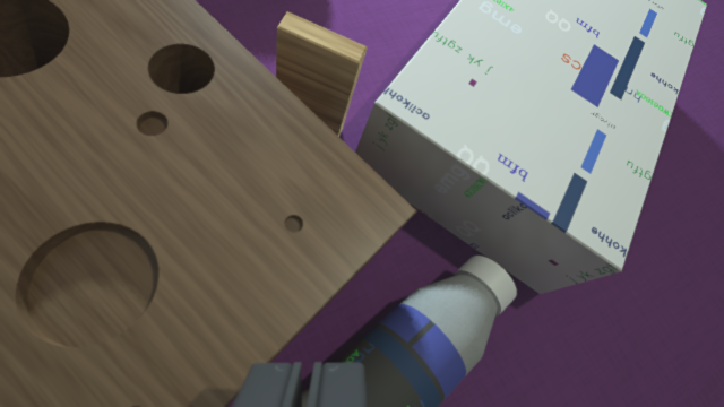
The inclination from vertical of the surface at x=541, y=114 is 90°.
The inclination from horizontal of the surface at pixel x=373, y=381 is 22°.
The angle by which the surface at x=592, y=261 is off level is 90°.
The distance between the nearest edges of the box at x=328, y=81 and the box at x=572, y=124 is 1.5 centimeters.
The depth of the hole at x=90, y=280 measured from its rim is 0.7 centimeters.
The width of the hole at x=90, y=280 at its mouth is 4.0 centimeters.
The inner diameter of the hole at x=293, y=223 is 0.7 centimeters.
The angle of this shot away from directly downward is 25°.
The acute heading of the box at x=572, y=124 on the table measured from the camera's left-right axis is 57°.
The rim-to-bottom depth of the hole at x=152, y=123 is 0.4 centimeters.
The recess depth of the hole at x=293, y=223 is 0.3 centimeters.
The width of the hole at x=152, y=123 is 1.1 centimeters.
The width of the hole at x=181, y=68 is 2.6 centimeters.
